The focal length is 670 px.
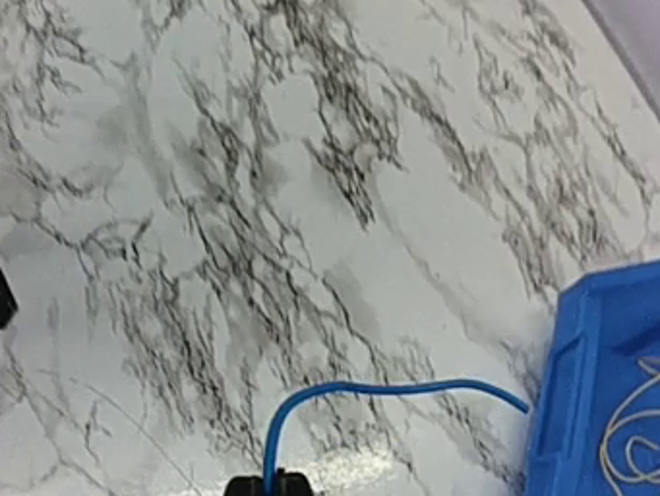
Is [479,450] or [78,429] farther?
[479,450]

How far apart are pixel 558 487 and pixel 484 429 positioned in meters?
0.07

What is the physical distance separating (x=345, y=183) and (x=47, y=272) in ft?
0.64

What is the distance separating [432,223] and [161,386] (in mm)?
203

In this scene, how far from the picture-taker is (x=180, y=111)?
0.42 m

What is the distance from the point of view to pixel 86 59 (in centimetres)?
41.8

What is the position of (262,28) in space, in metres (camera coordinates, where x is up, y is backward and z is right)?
(0.161, -0.471, -0.049)

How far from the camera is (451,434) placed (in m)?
0.38

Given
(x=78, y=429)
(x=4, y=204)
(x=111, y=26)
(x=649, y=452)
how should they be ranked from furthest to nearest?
(x=111, y=26) → (x=649, y=452) → (x=4, y=204) → (x=78, y=429)

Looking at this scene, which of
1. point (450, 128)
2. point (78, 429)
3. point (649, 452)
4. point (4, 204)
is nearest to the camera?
point (78, 429)

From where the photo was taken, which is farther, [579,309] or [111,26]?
[111,26]

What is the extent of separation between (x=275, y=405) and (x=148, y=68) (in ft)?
0.78

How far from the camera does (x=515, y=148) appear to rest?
48.9 cm

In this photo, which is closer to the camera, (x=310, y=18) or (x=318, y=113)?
(x=318, y=113)

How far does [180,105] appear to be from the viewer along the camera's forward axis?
42.4 cm

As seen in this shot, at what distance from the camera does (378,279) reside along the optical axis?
409 millimetres

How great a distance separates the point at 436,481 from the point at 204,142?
0.25m

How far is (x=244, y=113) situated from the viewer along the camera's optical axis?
43.4 cm

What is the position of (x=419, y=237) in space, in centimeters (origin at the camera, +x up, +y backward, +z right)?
(0.6, -43.0, 5.7)

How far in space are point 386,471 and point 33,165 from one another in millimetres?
273

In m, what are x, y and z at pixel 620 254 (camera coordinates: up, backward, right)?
(-0.009, -0.474, 0.219)

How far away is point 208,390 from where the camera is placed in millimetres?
351

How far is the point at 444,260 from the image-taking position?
16.83 inches
